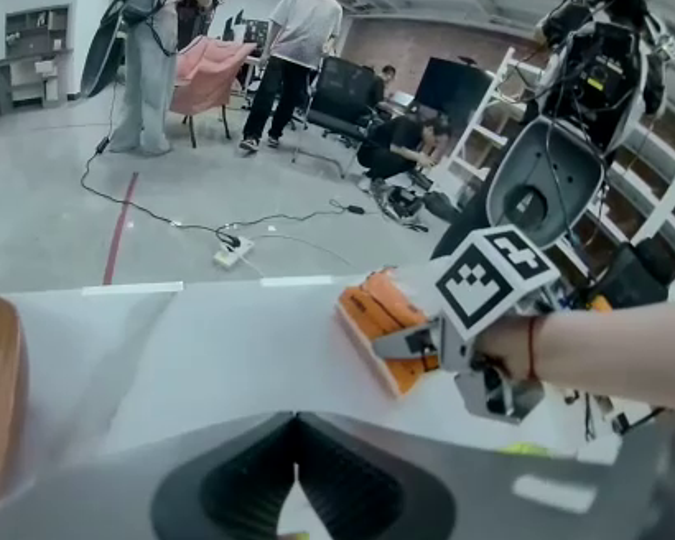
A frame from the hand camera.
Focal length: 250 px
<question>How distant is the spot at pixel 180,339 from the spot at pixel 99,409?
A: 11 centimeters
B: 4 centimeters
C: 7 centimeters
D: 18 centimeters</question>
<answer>A</answer>
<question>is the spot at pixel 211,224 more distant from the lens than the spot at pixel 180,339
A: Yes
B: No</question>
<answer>A</answer>
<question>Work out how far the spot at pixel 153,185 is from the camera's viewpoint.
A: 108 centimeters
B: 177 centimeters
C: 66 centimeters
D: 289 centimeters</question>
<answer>A</answer>
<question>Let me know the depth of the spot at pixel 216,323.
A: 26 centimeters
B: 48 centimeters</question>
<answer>A</answer>
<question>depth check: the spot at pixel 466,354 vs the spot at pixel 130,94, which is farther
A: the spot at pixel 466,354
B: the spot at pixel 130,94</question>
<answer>B</answer>
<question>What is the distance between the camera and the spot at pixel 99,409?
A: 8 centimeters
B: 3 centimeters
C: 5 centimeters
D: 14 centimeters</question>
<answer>D</answer>
